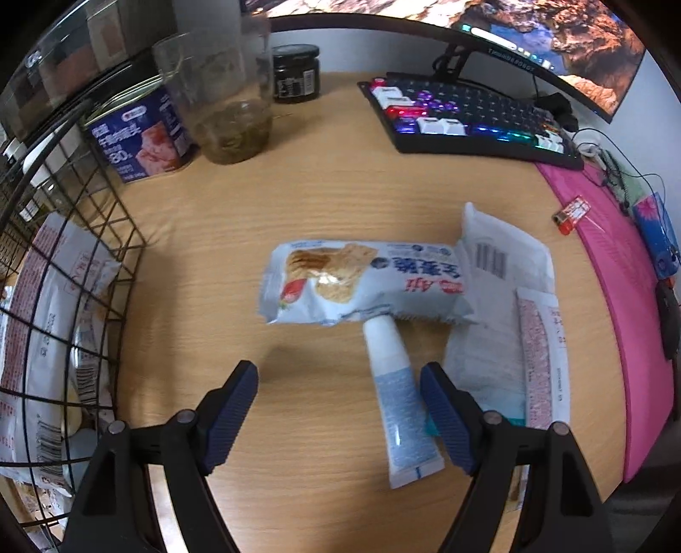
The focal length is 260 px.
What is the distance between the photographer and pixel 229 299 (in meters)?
0.141

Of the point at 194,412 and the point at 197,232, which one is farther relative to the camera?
the point at 197,232

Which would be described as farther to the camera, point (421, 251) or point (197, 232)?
point (197, 232)

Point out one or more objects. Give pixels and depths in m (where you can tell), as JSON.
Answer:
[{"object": "blue tin", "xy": [141, 141], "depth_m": 0.145}, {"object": "light blue snack packet", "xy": [362, 281], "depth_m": 0.116}, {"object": "plastic cup", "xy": [226, 98], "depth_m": 0.132}, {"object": "black wire basket", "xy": [81, 272]}, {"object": "dark jar", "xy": [297, 73], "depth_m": 0.201}]

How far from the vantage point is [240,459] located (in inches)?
4.17

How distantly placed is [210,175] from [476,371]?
0.234m

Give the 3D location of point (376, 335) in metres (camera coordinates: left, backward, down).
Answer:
(-0.018, -0.119, 0.021)

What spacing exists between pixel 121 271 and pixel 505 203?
12.31 inches

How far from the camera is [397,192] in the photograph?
0.582ft

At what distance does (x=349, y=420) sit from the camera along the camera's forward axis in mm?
117

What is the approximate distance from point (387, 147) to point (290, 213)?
11.1 cm

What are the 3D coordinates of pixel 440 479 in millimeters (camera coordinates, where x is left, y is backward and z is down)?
(-54, -103, 100)

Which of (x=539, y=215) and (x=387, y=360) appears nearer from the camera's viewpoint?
(x=387, y=360)

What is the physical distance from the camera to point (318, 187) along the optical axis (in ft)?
0.581

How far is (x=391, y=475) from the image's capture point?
0.102m

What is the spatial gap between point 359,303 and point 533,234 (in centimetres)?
17.3

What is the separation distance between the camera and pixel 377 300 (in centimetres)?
11.4

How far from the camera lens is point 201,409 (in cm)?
7.5
